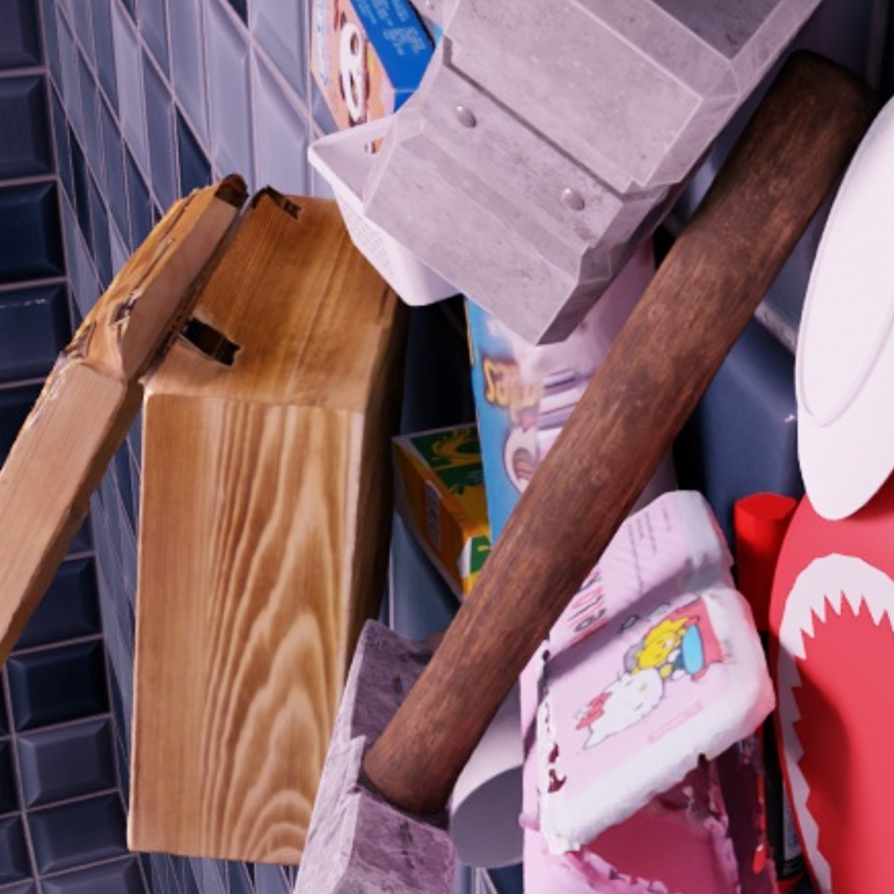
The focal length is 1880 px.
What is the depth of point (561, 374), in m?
0.665
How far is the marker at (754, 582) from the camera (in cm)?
65.1
